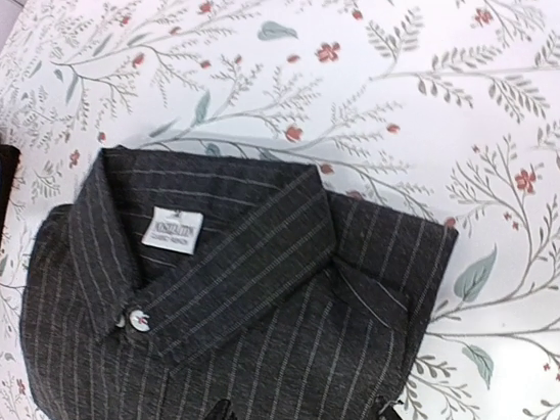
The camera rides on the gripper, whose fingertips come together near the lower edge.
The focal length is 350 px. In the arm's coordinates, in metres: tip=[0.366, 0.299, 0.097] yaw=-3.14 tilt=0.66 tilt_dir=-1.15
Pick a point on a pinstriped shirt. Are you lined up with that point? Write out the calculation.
Pinstriped shirt: at (292, 316)
Spot straight below the gripper: (339, 369)
Offset right in the picture ≈ -0.021 m
Offset up in the picture ≈ 0.025 m
Picture right, in the arm's axes = (cos(yaw), sin(yaw)) = (cos(-3.14), sin(-3.14)) = (-1.000, -0.002)
Picture up, in the arm's axes = (-sin(yaw), cos(yaw)) = (0.002, -1.000)
Move = offset right × picture right + offset up × picture up = -0.021 × (-1.000, -0.002) + 0.025 × (0.002, -1.000) = (0.021, -0.025) m
Goal = tip + move = (0.366, 0.299) + (0.021, -0.025) = (0.387, 0.274) m
Length of the move = √(0.021² + (-0.025)²) = 0.033 m
Lined up (within 0.02 m)? 0.033 ≥ 0.02, so no
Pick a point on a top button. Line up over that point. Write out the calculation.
Top button: at (138, 318)
Spot straight below the gripper: (339, 369)
Offset right in the picture ≈ -0.098 m
Offset up in the picture ≈ 0.022 m
Picture right, in the arm's axes = (cos(yaw), sin(yaw)) = (cos(-3.14), sin(-3.14)) = (-1.000, -0.002)
Picture up, in the arm's axes = (-sin(yaw), cos(yaw)) = (0.002, -1.000)
Move = offset right × picture right + offset up × picture up = -0.098 × (-1.000, -0.002) + 0.022 × (0.002, -1.000) = (0.098, -0.022) m
Goal = tip + move = (0.366, 0.299) + (0.098, -0.022) = (0.464, 0.277) m
Length of the move = √(0.098² + (-0.022)²) = 0.100 m
Lined up before moving (within 0.02 m)? 0.100 ≥ 0.02, so no
